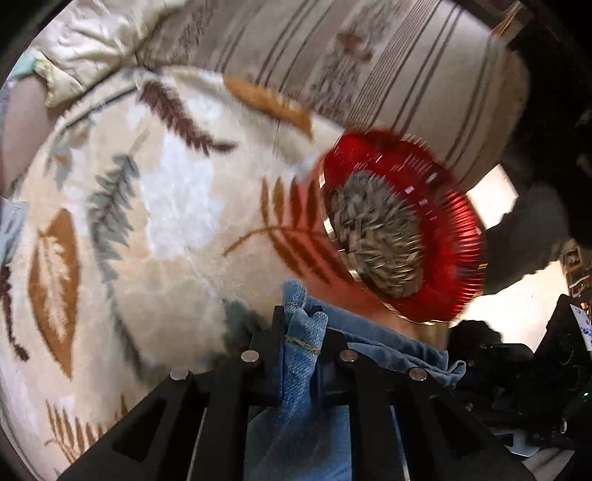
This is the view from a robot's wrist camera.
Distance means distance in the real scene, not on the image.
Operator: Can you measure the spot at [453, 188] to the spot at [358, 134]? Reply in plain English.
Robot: 14 cm or so.
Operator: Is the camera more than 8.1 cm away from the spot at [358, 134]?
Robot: yes
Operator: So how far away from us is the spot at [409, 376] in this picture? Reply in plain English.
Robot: 6 cm or so.
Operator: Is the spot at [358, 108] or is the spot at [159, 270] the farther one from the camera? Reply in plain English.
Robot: The spot at [358, 108] is farther.
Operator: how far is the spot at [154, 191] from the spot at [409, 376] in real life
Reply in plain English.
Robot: 24 cm
